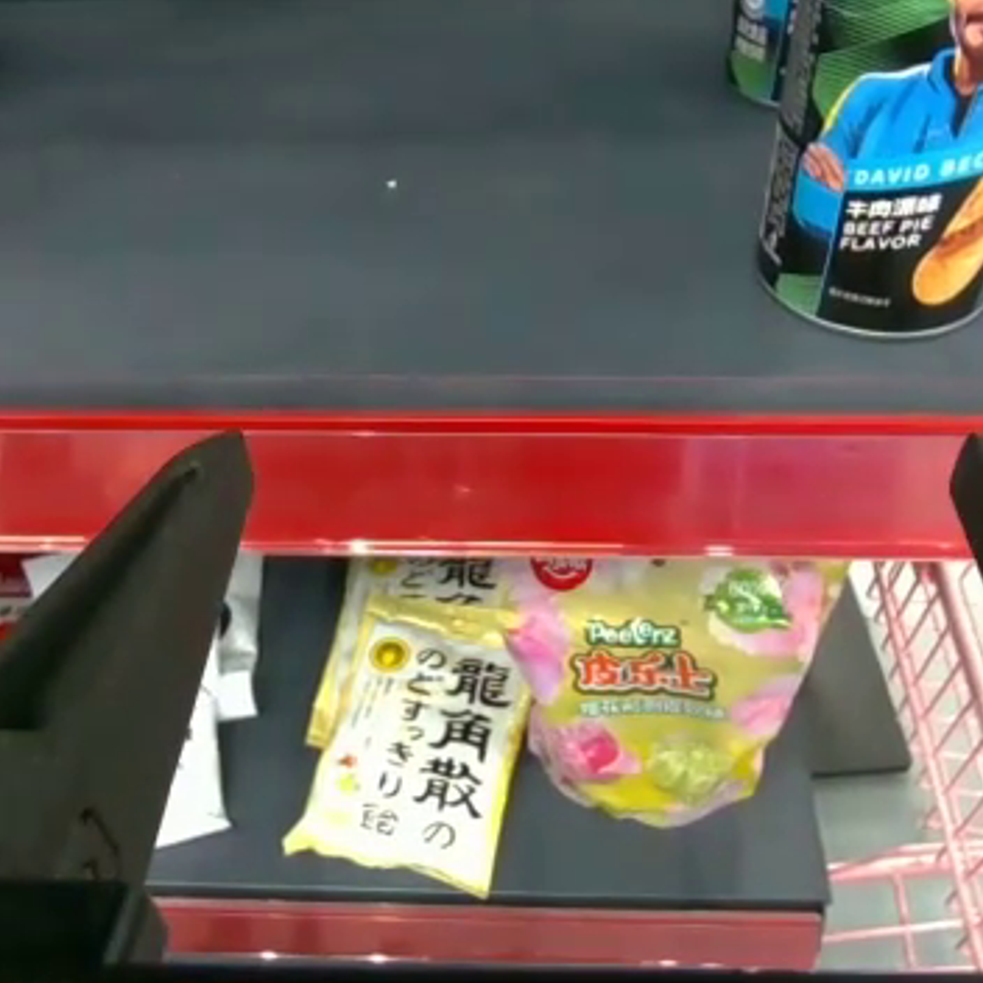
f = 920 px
how long is the yellow packet at (423, 747) actually, not in the image
[a] 3.6 in
[b] 1.0 in
[c] 6.9 in
[d] 1.9 in
[c]

Q: distance between the yellow packet at (423, 747) and the patterned can at (931, 71)?
[a] 19.4 in
[b] 34.9 in
[a]

What's the actual width across the yellow packet at (423, 747)?
[a] 2.3 in
[b] 4.6 in
[b]

Along the viewing direction, how far away is the yellow packet at (423, 747)?
[a] 7.2 in
[b] 12.9 in
[c] 23.2 in
[d] 4.0 in
[c]

In this picture, how far from the camera is the patterned can at (931, 71)?
[a] 32.7 in
[b] 15.8 in
[c] 3.7 in
[d] 7.7 in
[d]

